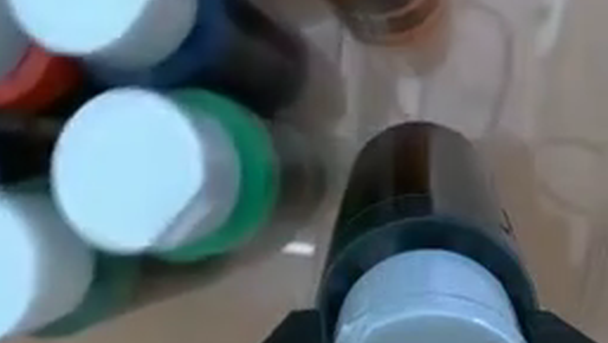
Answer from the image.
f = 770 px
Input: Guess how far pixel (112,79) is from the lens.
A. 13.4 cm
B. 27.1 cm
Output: A
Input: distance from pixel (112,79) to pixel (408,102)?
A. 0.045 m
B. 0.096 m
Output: B
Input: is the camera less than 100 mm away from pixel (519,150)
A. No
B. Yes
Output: A
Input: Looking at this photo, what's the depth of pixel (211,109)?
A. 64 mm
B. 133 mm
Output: B
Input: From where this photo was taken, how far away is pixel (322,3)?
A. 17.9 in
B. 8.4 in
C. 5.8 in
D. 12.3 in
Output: B
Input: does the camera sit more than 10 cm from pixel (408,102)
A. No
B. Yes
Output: B
